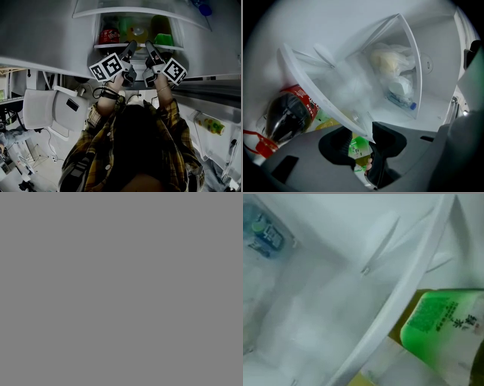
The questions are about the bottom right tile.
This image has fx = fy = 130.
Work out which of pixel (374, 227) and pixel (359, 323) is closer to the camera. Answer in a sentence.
That's pixel (374, 227).
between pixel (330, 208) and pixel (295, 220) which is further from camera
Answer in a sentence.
Pixel (295, 220) is the more distant one.
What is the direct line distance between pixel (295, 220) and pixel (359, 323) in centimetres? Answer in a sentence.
My estimate is 28.3 centimetres.
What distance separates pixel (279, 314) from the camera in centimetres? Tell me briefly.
Maybe 32.2 centimetres.
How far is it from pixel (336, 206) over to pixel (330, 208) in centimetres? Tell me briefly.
Approximately 1.1 centimetres.
